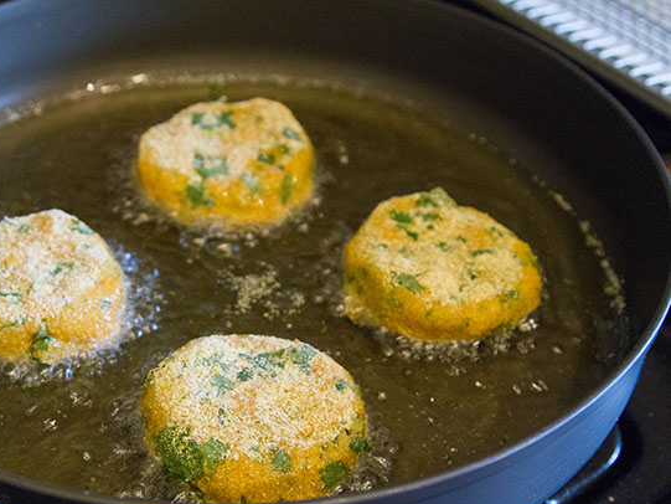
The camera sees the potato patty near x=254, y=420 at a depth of 40 centimeters.
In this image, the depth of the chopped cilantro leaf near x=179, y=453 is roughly 40 centimeters.
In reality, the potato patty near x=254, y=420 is 7 centimeters wide.
